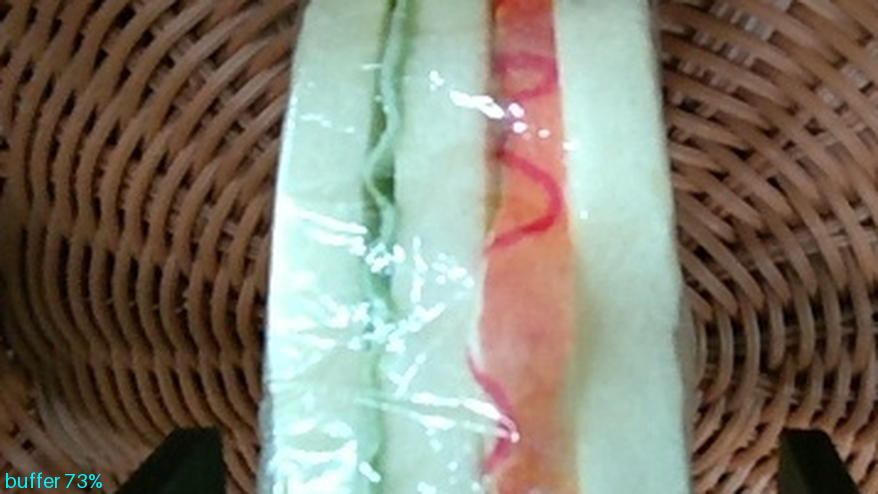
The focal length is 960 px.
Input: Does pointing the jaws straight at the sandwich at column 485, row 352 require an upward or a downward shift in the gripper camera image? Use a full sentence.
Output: Seen from the hand camera, aiming at the sandwich at column 485, row 352 calls for a shift up.
